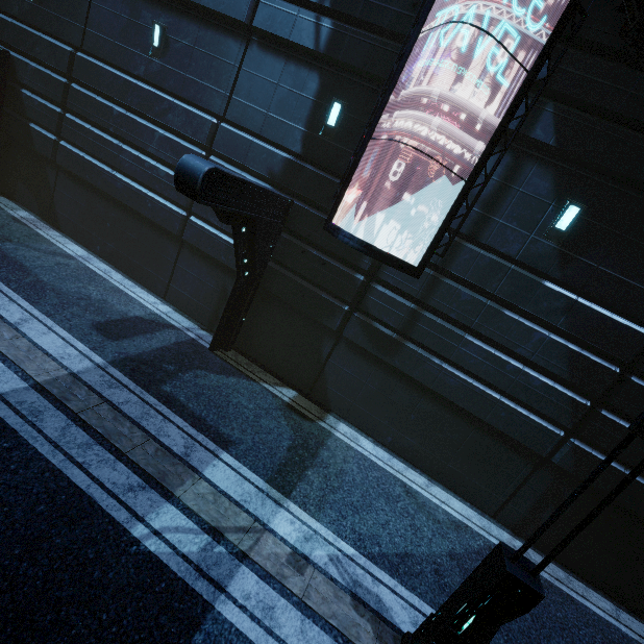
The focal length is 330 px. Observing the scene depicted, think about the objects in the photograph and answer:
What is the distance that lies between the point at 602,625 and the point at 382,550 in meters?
5.57

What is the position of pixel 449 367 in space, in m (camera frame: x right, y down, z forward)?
(3.26, 1.16, 8.46)

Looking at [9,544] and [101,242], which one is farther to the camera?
[101,242]

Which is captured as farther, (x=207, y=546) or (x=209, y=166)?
(x=209, y=166)

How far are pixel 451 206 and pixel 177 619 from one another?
8.53 metres

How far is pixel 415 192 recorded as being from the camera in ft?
27.5

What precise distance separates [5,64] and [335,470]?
1743 cm

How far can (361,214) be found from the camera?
8.59m

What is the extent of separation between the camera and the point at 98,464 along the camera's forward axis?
5.49 metres

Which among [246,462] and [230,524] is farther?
[246,462]

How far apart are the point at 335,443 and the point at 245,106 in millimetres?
9588

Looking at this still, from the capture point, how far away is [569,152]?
6922 mm

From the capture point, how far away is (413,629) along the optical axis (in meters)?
5.36

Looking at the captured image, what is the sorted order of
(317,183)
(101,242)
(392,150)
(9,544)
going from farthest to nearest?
(101,242) > (317,183) > (392,150) > (9,544)

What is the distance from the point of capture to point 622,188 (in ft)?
22.6

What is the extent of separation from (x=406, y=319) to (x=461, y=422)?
3.10 metres

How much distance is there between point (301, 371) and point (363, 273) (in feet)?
11.4

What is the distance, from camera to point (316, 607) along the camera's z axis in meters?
4.99

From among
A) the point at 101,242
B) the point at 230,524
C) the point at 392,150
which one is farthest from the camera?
the point at 101,242

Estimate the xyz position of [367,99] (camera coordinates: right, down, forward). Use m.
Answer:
(1.13, -5.51, 8.32)

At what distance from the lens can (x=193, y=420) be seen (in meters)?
7.27

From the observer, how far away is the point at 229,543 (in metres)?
5.31

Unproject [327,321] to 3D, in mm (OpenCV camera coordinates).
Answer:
(166, -8, 9359)
